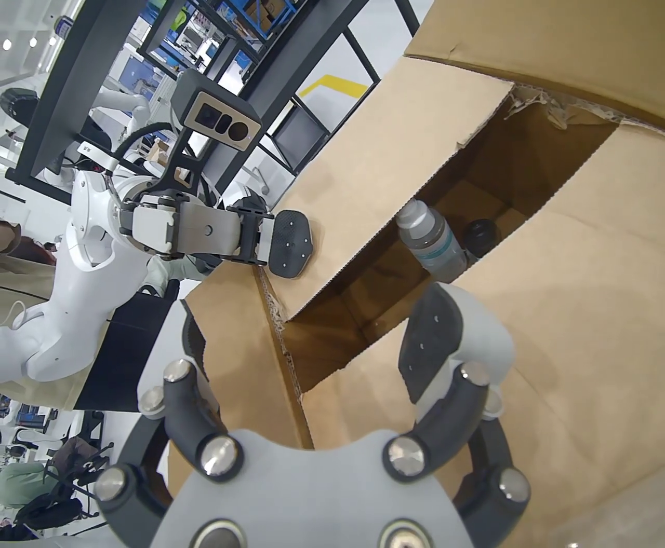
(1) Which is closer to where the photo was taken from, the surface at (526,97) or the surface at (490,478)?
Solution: surface at (490,478)
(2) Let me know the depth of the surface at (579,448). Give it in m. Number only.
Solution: 0.076
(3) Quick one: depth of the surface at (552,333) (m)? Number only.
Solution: 0.089
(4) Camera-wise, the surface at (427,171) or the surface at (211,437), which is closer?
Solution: surface at (211,437)
